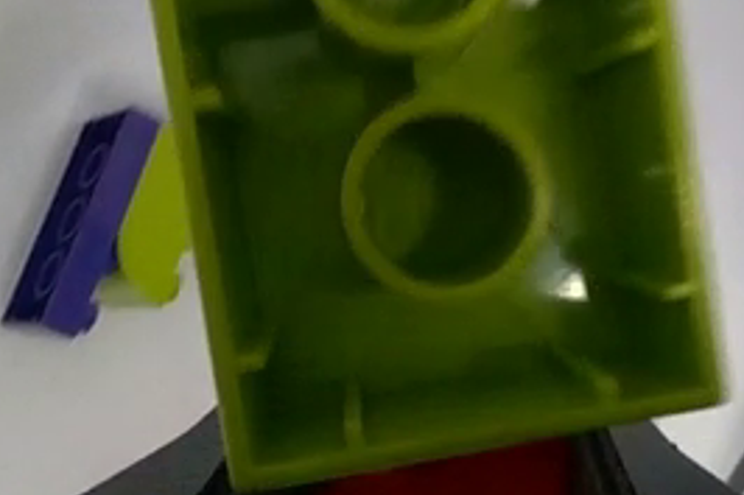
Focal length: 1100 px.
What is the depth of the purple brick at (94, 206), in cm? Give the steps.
Physical size ≈ 6.2 cm
Opposite edges: (45, 328), (134, 111)
Apparent size = sqrt((134 - 45)^2 + (328 - 111)^2) = 235 px
Distance = focal length * physical size / apparent size = 1100 * 6.2 / 235 = 29.0 cm
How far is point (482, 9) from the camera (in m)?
0.067
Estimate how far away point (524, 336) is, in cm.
8.0
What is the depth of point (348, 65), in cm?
7.5
